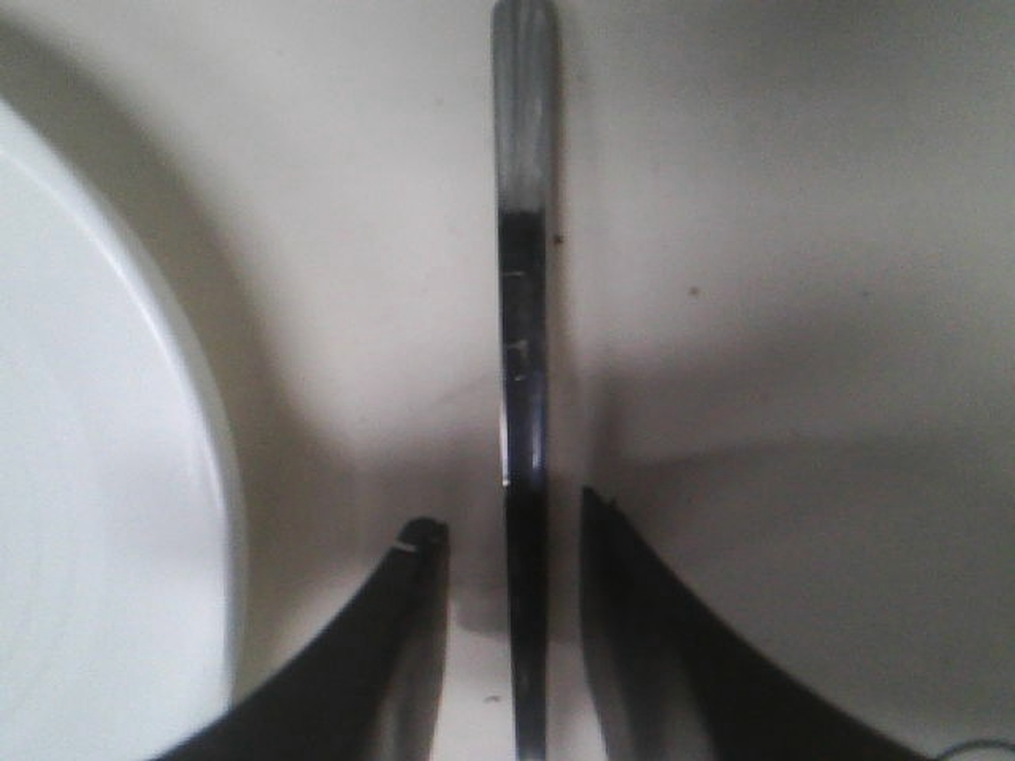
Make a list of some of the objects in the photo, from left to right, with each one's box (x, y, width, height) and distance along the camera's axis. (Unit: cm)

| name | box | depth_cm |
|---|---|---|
| white plate | [0, 101, 239, 660] | 13.8 |
| black plastic stick | [492, 0, 65, 761] | 11.7 |

